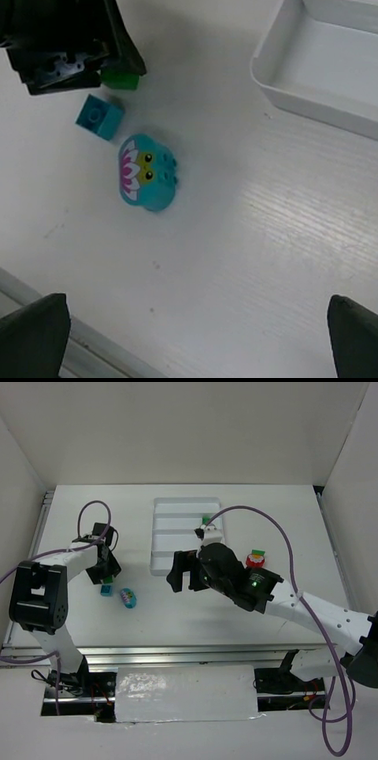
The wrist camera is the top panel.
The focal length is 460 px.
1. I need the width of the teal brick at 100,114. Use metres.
0.038
